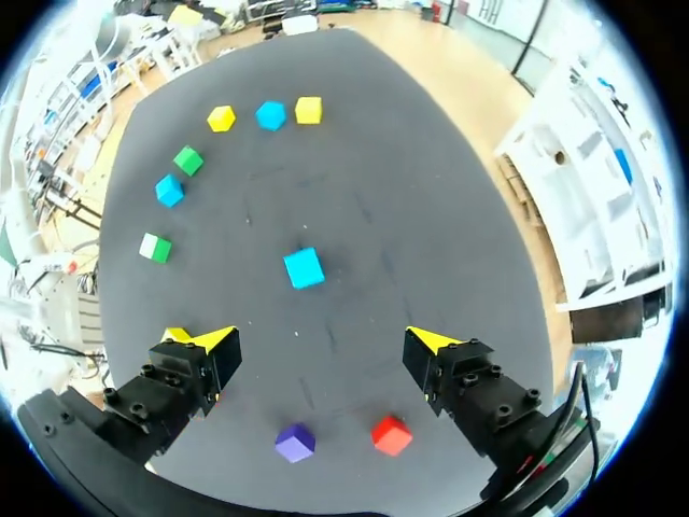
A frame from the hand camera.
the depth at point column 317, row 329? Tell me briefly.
0.225 m.
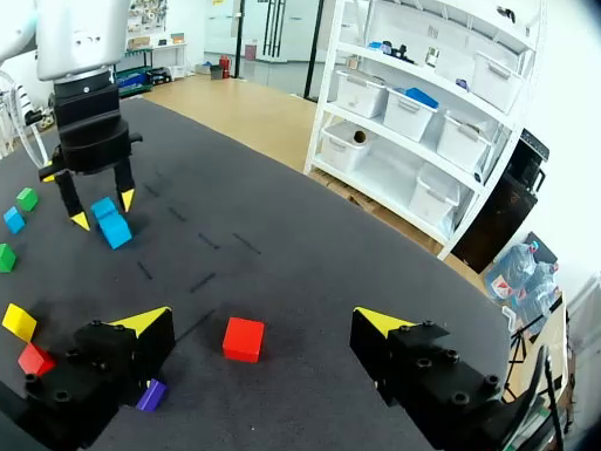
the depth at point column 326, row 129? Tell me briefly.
1.508 m.
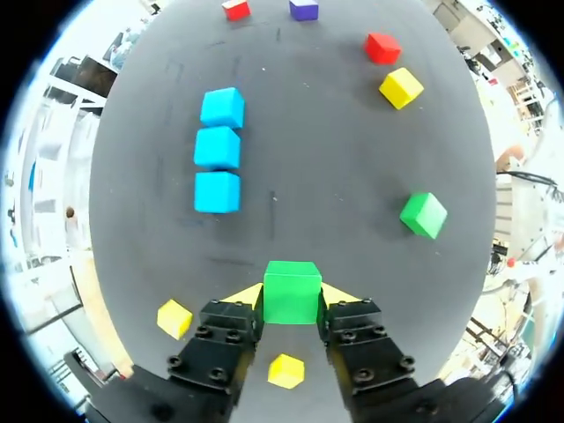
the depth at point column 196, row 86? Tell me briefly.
0.157 m.
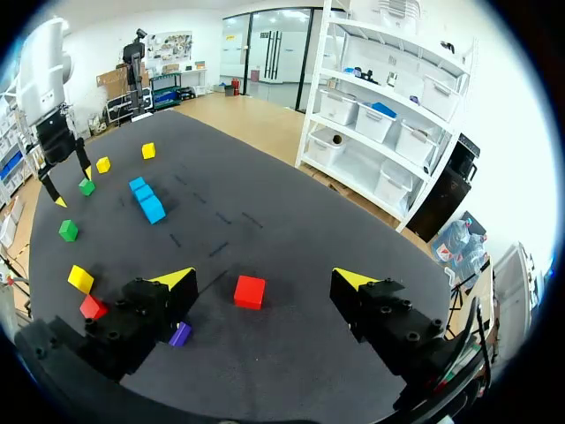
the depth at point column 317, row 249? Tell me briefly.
0.273 m.
